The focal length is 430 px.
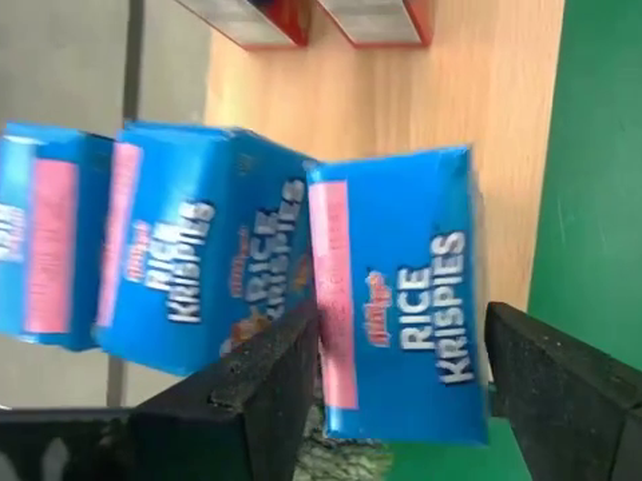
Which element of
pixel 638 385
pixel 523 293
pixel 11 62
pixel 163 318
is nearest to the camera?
pixel 638 385

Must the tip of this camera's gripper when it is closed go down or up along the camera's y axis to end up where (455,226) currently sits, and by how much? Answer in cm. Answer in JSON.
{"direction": "up", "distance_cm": 2.3}

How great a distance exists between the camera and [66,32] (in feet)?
5.71

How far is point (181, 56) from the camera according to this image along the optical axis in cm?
152.4

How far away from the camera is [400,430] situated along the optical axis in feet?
0.32

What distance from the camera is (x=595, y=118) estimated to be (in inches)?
12.07

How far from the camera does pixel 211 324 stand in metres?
0.13

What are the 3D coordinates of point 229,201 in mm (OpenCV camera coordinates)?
(-25, -11, 123)

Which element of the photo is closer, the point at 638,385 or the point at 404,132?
the point at 638,385

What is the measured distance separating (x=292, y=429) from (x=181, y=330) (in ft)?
0.18

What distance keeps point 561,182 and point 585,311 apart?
0.10 meters

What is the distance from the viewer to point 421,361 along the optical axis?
9.4 centimetres

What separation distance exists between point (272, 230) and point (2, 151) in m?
0.09

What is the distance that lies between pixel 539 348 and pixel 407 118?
0.17m

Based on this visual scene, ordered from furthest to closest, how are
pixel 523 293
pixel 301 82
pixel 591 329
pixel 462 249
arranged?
pixel 591 329 → pixel 301 82 → pixel 523 293 → pixel 462 249

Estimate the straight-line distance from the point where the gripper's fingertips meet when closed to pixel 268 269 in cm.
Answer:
5.8

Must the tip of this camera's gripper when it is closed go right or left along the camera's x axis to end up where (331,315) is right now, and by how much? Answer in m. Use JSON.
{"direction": "left", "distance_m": 0.018}

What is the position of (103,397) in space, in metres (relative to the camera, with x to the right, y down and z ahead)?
(-0.818, 0.596, 1.711)

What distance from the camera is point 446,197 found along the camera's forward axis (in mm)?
92

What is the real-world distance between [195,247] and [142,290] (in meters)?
0.02

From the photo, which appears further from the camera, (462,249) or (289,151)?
(289,151)

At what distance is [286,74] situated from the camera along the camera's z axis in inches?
9.83

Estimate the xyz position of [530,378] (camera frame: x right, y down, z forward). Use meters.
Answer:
(0.039, 0.026, 0.077)

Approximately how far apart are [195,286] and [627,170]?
1.052ft

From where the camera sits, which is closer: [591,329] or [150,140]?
[150,140]

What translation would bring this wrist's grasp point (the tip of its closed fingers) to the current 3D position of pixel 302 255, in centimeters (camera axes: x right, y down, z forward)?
(-2.8, -1.4, 6.5)

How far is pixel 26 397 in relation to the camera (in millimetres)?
1884
